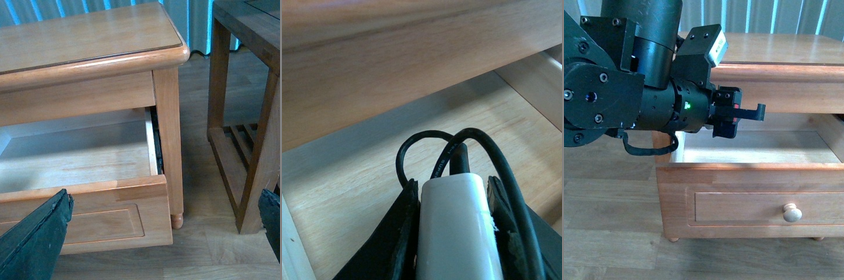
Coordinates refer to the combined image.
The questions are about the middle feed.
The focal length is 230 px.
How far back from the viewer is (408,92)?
0.550 ft

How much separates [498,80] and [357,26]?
345 millimetres

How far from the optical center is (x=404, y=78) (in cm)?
15.1

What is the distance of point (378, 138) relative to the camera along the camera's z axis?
0.293 meters

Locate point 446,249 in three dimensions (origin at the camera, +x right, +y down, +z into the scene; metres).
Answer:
(0.007, 0.031, 0.064)

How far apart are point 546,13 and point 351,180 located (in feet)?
0.783

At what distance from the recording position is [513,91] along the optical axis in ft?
1.239

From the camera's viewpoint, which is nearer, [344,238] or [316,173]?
[344,238]

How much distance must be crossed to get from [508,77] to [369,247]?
372 mm

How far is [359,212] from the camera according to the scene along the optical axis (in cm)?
24.0

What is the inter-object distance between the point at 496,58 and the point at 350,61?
13.7 centimetres

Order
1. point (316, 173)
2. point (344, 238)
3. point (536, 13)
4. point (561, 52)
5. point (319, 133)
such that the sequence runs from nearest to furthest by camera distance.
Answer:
point (319, 133) → point (536, 13) → point (344, 238) → point (316, 173) → point (561, 52)

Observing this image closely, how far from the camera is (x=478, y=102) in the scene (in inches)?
14.40

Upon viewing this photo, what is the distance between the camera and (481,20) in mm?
141

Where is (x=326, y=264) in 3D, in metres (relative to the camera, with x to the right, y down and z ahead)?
(-0.089, 0.116, 0.215)

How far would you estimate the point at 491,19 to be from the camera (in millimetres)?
146

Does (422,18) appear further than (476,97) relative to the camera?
No
